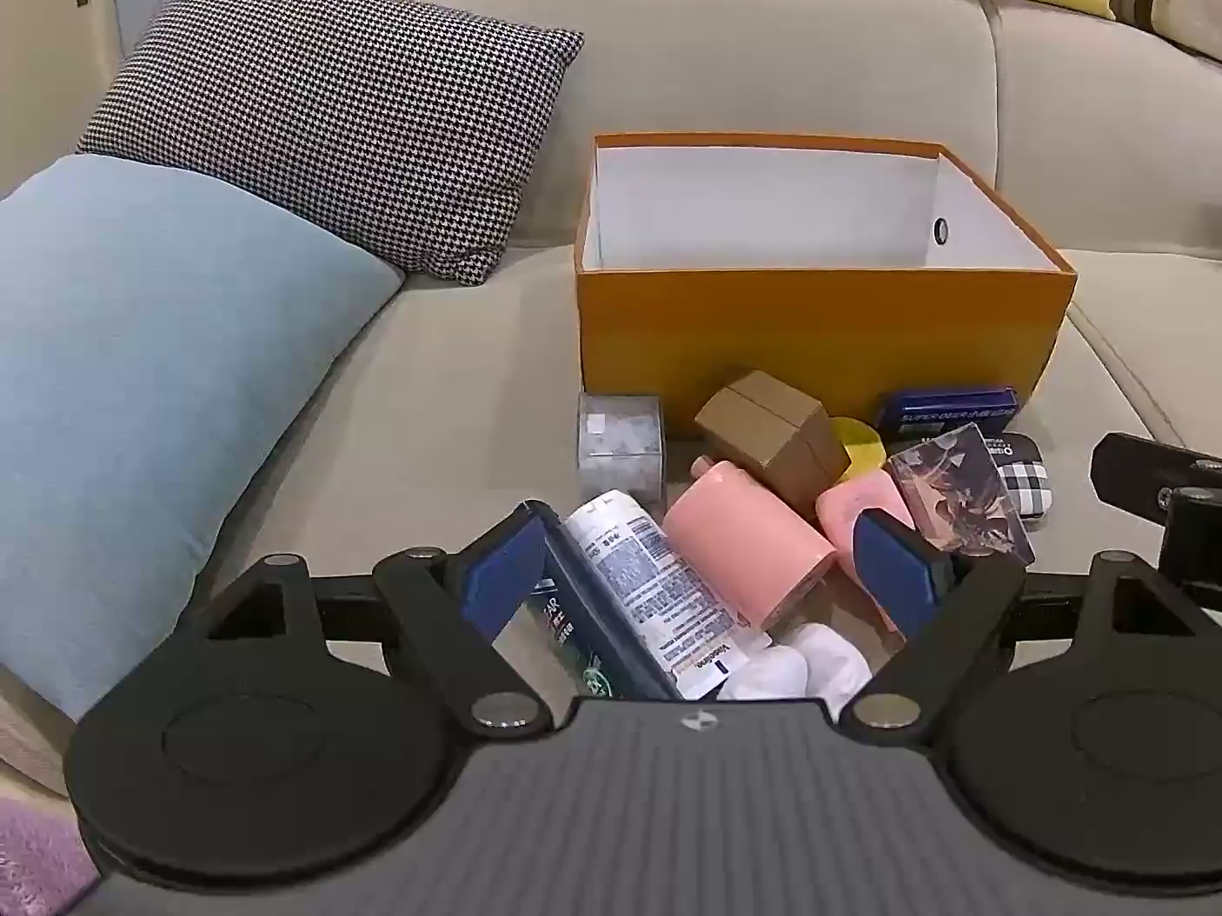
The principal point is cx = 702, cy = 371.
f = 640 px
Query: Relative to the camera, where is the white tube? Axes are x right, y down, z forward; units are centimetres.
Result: -1.8, 9.4, 27.3
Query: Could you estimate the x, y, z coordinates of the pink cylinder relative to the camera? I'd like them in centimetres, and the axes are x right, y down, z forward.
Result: 2.5, 7.5, 26.9
